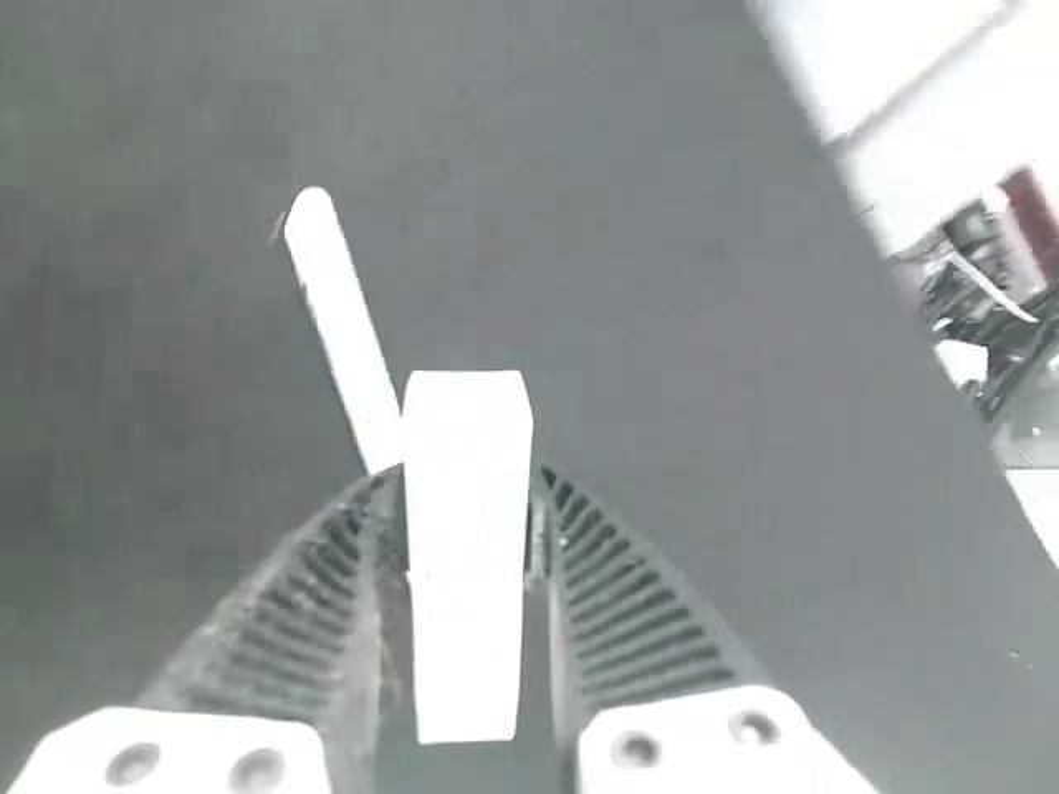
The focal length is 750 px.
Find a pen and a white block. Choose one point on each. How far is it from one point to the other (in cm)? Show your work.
Pen: pixel (340, 323), depth ≈ 23.9 cm
White block: pixel (467, 579), depth ≈ 12.6 cm
Gap in the image plane ≈ 7.2 cm
Depth gap = 23.9 − 12.6 = 11.3 cm
Total distance = √(gap in the image plane² + depth gap²) = √(7.2² + 11.3²) = 13.4 cm
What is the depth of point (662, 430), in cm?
28.0
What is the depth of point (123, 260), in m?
0.218
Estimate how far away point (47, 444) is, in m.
0.205
